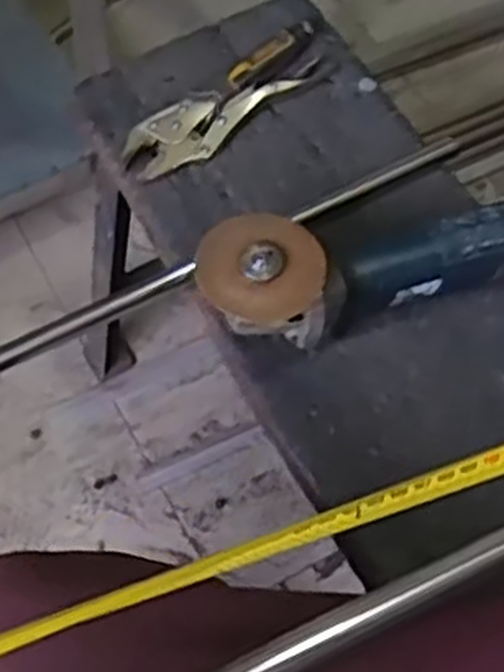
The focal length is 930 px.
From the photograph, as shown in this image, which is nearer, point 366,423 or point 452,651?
point 452,651

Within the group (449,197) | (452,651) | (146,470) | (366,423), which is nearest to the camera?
(452,651)

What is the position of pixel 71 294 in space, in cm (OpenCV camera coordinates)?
(-24.5, -5.5, 124.3)

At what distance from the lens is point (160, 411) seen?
1120 mm

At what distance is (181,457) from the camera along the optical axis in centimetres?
108.4

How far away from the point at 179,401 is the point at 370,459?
494 mm

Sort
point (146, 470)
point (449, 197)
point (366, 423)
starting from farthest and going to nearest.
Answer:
point (146, 470)
point (449, 197)
point (366, 423)

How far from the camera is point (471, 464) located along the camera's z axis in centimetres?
35.6

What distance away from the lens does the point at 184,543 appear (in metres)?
1.029

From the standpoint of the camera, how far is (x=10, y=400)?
43.85 inches

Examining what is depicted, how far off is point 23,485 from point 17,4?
0.594 m

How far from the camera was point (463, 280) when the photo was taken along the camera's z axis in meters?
0.715

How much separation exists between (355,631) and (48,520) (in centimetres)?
68.2

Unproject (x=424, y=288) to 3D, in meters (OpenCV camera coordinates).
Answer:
(0.126, -0.034, 0.692)

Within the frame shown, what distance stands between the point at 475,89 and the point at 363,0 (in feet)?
0.676

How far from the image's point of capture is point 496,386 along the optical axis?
0.693 m

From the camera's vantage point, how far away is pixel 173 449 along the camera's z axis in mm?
1094

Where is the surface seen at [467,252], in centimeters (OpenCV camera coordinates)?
(15.6, -6.0, 69.0)

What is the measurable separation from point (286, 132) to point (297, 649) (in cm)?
50.7

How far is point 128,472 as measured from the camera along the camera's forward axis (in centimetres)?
106.9

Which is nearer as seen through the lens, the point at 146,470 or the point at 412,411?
the point at 412,411

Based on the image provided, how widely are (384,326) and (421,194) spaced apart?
11.6 centimetres
